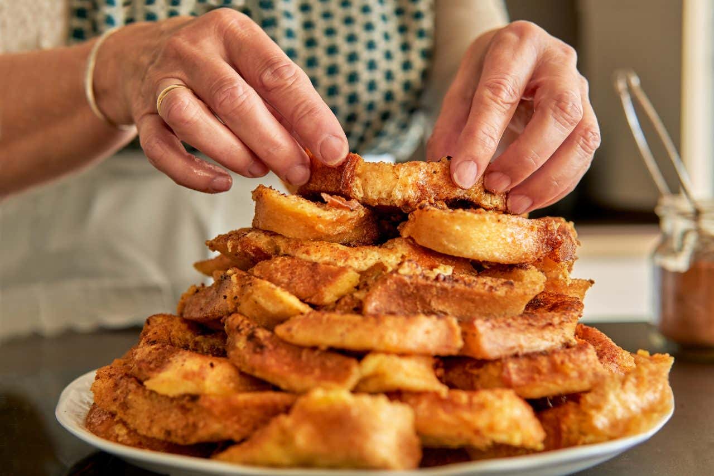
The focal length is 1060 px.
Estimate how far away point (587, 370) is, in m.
0.59
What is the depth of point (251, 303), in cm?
61.9
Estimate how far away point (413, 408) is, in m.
0.55
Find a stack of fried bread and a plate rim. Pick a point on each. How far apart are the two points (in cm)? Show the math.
Stack of fried bread: at (382, 335), depth ≈ 56.3 cm
Plate rim: at (321, 471), depth ≈ 51.5 cm
Offset across the image ≈ 6.9 cm
Depth offset = 56.3 - 51.5 = 4.8 cm
Total distance = √(offset across the image² + depth offset²) = √(6.9² + 4.8²) = 8.4 cm
